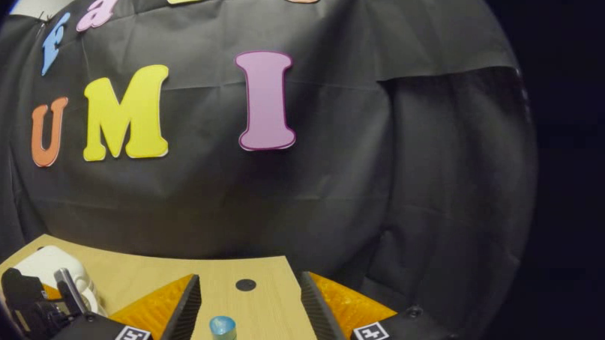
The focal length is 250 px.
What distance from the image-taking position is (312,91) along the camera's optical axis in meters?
0.727

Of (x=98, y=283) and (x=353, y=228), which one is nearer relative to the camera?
(x=98, y=283)

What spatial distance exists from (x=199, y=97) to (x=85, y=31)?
826mm

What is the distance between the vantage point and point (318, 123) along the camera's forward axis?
756 millimetres

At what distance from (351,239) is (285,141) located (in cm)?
48.1

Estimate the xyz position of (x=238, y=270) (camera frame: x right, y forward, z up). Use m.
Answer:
(-0.181, 0.636, -0.349)

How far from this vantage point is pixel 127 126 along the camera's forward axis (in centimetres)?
58.8

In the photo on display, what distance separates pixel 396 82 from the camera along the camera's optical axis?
0.858 metres

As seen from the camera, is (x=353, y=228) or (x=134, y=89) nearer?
(x=134, y=89)

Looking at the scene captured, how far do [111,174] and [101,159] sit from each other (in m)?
0.081

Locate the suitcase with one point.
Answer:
[50, 268]

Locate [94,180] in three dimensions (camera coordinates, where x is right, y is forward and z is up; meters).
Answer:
(-0.708, 0.581, -0.044)

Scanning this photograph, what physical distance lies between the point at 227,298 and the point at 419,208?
2.350 feet

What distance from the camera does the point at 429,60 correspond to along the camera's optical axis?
691mm

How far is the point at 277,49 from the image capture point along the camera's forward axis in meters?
0.675

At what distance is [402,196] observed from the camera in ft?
2.801

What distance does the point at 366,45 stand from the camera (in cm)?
82.8

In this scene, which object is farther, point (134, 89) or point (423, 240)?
point (423, 240)
